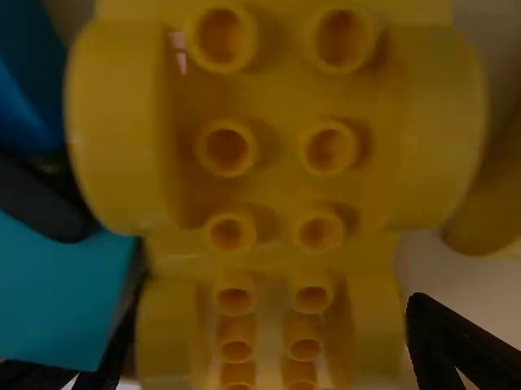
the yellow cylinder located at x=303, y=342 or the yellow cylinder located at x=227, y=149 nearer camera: yellow cylinder located at x=227, y=149
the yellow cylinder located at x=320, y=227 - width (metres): 0.011
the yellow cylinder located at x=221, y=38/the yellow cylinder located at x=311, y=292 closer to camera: yellow cylinder located at x=221, y=38
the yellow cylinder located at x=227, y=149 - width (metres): 0.010
